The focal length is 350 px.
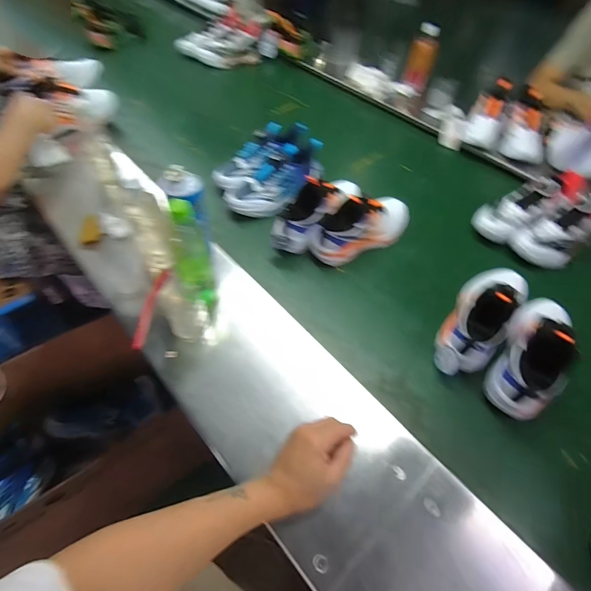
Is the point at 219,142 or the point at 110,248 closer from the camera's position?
the point at 110,248

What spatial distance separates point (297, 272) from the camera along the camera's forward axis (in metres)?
0.760

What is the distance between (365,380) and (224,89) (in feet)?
3.864

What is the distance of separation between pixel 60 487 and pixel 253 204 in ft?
2.332

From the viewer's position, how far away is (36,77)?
0.886 metres

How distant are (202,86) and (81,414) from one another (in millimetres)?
1194

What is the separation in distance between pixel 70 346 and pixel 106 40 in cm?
116.5

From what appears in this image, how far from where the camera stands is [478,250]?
81.5 cm

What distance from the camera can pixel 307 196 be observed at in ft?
2.405

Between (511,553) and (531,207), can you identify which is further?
(531,207)

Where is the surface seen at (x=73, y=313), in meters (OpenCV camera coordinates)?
(-0.823, 0.066, 1.286)

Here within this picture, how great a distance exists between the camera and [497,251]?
32.02 inches

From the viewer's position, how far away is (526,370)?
52.9cm

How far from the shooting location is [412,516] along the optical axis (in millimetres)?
464

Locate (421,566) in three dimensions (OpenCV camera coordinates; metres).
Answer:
(0.158, 0.341, 0.436)

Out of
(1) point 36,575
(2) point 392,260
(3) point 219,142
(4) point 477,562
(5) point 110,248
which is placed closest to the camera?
(1) point 36,575

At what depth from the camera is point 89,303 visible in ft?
4.127

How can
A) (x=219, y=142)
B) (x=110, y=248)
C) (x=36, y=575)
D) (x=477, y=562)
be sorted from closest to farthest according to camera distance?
1. (x=36, y=575)
2. (x=477, y=562)
3. (x=110, y=248)
4. (x=219, y=142)

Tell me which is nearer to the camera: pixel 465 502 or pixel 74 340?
pixel 465 502

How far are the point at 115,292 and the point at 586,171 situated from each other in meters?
1.133

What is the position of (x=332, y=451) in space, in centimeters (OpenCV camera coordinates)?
(4.8, 20.3, 45.0)

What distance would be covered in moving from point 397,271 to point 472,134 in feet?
1.894

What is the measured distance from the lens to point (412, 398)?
58.4 centimetres
